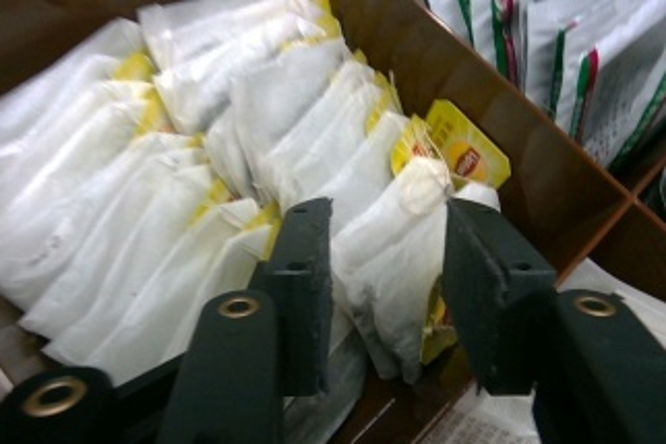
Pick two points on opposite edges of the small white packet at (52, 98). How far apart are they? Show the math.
Real size ≈ 1.1 cm
Opposite edges: (37, 75), (61, 111)
Apparent size = √((61 − 37)² + (111 − 75)²) = 43 px
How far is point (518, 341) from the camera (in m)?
0.07
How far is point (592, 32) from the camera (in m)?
0.12
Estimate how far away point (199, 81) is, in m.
0.12
